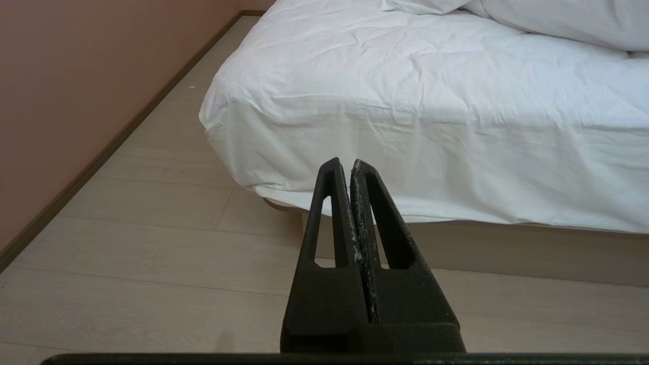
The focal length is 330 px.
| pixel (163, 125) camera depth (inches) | 57.6 |
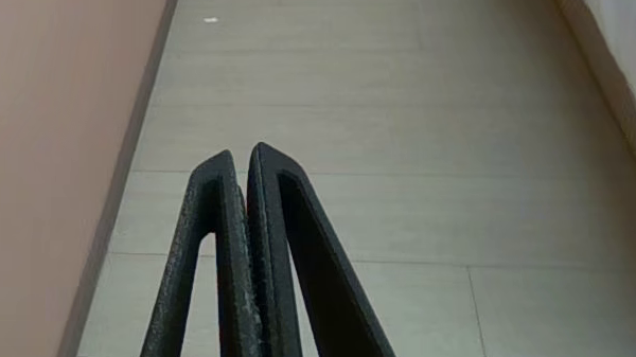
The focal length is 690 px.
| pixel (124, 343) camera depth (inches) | 37.4 |
